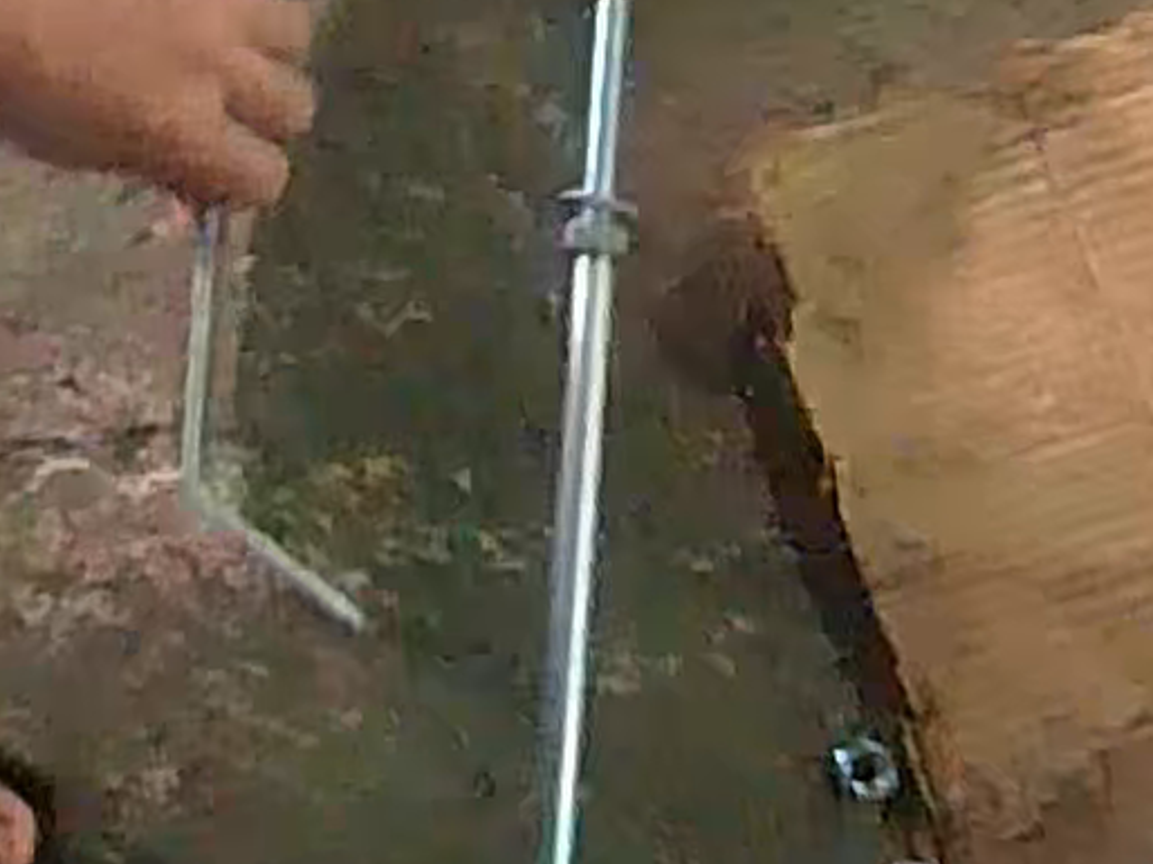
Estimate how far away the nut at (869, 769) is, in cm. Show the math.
Endpoints: (828, 772), (900, 772)
Actual size: about 2.5 cm
Size in pixels = 900 - 828 = 72 px
Focal length: about 1650 px
Distance from the camera = focal length * actual size / size in pixels = 1650 * 2.5 / 72 = 57.3 cm
